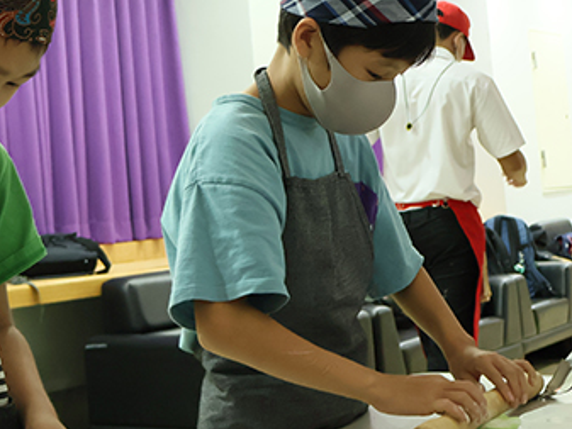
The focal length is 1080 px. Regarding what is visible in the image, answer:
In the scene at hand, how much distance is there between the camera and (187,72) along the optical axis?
18.4ft

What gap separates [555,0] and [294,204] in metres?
7.49

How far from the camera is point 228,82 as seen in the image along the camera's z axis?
5.45 metres

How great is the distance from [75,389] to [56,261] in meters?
0.85

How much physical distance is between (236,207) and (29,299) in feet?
9.23

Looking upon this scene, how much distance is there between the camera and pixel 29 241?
4.51 ft

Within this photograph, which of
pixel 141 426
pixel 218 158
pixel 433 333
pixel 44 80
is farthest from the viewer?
pixel 44 80

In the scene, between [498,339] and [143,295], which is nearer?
[143,295]

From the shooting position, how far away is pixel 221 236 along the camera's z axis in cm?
132

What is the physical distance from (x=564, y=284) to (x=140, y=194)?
8.50 ft

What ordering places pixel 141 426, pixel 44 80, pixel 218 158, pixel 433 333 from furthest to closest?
pixel 44 80, pixel 141 426, pixel 433 333, pixel 218 158

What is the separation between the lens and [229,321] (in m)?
1.31

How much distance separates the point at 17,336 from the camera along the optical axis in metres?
1.38

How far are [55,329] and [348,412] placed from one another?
3.46 m

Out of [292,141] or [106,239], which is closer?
[292,141]

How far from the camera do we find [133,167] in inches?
208

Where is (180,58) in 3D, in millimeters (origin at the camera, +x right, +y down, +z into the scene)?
(-550, -815, 5588)

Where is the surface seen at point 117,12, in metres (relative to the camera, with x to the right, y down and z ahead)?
(-0.83, -1.00, 5.26)

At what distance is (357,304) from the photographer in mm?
1591

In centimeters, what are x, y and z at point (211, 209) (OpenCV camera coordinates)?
(-9, -1, 134)

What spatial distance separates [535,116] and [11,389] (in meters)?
6.94

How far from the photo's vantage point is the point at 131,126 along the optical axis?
5.27 m
